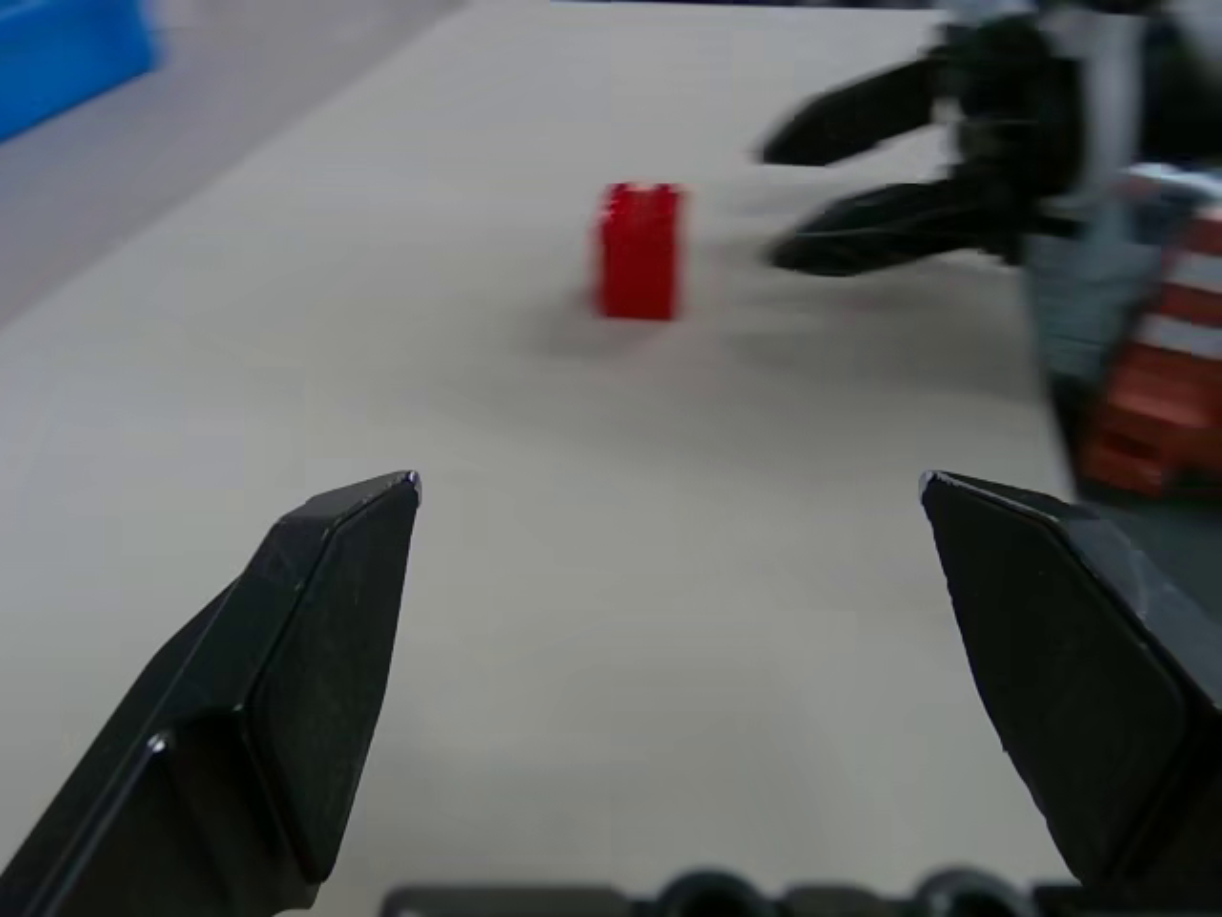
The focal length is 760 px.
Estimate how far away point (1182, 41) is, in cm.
22.5
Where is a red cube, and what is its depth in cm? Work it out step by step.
Position in the image: (642, 247)
Endpoints: (636, 320), (641, 184)
Apparent size = sqrt((641 - 636)^2 + (320 - 184)^2) = 136 px
Actual size ≈ 4.7 cm
Distance = focal length * actual size / apparent size = 760 * 4.7 / 136 = 26.3 cm
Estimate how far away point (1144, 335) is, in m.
1.05
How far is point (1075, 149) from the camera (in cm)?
22.9
